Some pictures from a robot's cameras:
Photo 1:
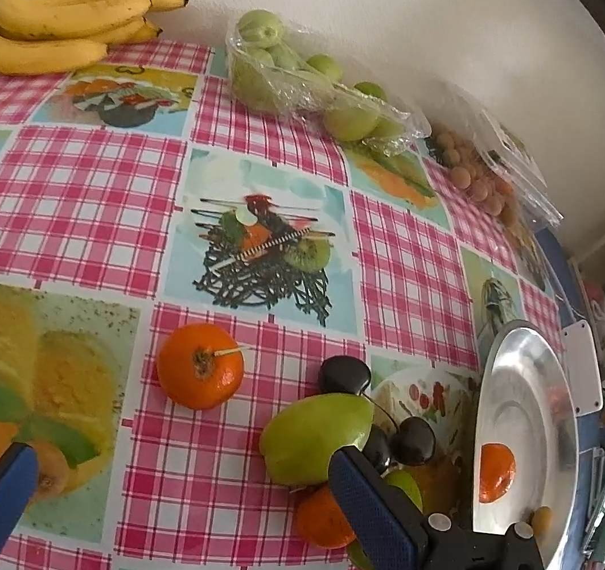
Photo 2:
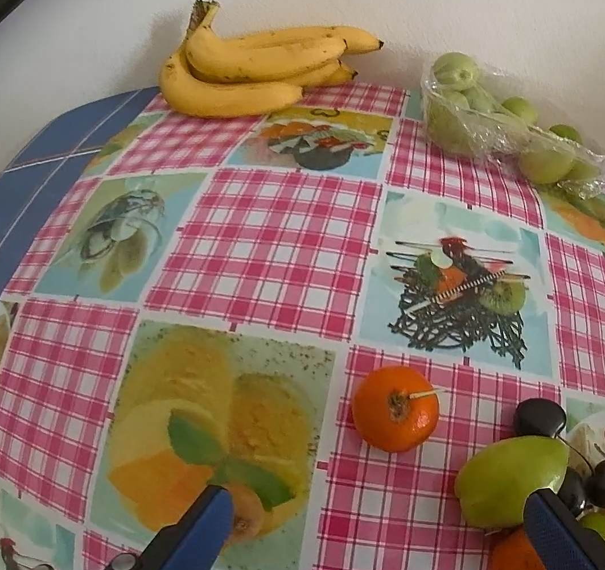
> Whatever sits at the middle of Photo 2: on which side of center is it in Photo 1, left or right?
left
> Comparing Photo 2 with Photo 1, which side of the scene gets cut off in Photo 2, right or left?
right
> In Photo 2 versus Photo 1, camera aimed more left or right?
left
